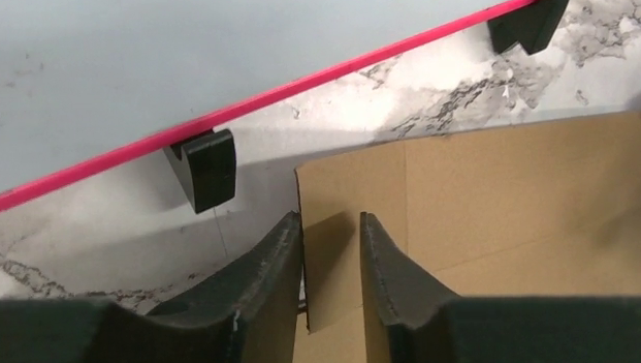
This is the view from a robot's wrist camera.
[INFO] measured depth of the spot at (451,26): 6.1 inches
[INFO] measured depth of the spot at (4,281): 5.2 inches
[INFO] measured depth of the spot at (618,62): 9.8 inches
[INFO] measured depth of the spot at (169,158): 5.2 inches
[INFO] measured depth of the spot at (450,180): 7.7 inches
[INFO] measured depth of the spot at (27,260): 5.2 inches
